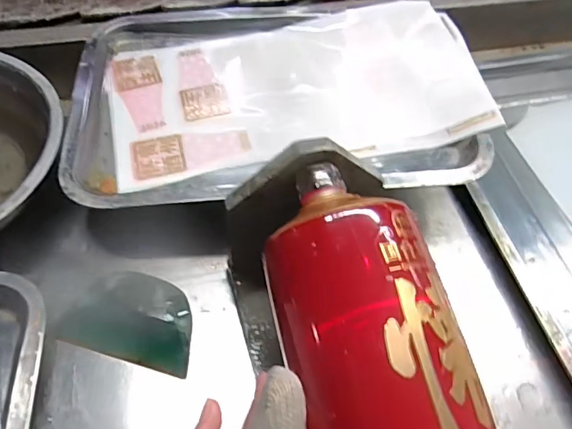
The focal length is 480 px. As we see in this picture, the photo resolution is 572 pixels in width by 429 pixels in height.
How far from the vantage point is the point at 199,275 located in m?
0.356

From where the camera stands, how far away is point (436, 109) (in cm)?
38.2

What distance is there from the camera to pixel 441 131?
14.55 inches

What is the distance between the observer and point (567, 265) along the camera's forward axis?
14.84 inches

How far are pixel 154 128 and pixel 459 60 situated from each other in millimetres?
256

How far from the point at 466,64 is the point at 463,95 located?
32 millimetres

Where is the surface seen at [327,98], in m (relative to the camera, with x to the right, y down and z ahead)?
(0.034, -0.097, 0.398)

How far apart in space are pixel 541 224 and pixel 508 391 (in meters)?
0.151

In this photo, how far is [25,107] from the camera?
1.295 ft

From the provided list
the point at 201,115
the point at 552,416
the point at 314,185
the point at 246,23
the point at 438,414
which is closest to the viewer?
the point at 438,414

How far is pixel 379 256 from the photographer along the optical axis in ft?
0.681

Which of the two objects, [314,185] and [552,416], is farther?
[552,416]

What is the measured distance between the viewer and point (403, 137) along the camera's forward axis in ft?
1.224

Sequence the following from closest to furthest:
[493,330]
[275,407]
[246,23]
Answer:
[275,407] → [493,330] → [246,23]

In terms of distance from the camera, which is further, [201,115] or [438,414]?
[201,115]

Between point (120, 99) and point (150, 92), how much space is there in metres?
0.024

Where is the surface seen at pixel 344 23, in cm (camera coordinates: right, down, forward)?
(5.3, -17.3, 43.1)

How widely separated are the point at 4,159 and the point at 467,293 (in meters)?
0.392

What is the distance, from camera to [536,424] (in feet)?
1.018

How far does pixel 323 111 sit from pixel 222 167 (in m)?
0.100

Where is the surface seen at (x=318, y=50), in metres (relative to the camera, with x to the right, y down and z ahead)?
(0.029, -0.144, 0.418)

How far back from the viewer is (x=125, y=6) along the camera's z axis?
48.5 centimetres

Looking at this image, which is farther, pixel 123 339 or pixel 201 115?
pixel 201 115
